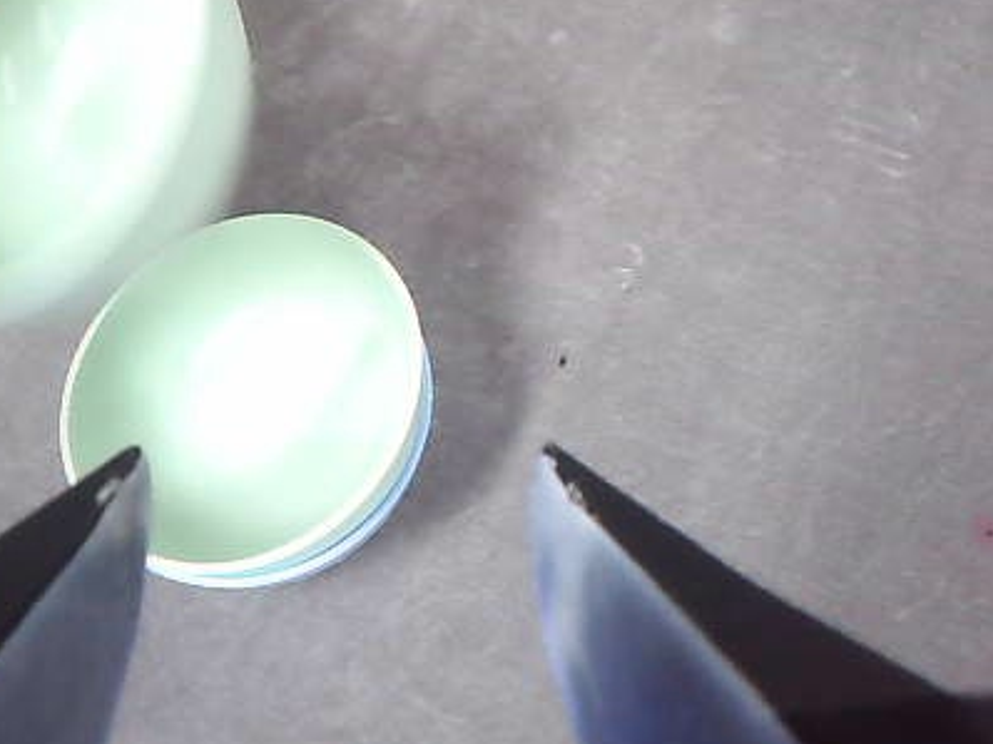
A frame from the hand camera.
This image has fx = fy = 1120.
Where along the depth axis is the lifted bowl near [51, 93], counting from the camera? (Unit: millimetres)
464 millimetres

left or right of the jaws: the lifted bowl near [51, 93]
Left

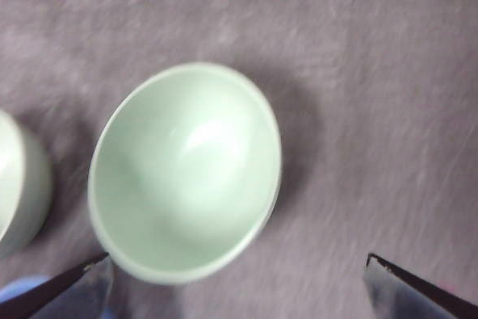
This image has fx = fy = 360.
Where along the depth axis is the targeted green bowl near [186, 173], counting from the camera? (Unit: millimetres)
286 millimetres

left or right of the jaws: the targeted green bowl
Left

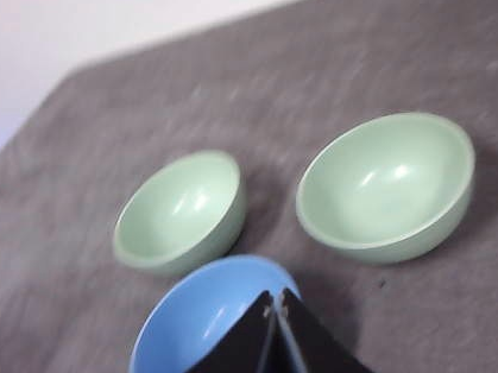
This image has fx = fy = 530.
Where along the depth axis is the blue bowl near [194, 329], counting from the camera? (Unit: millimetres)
429 millimetres

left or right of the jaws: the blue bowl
Left

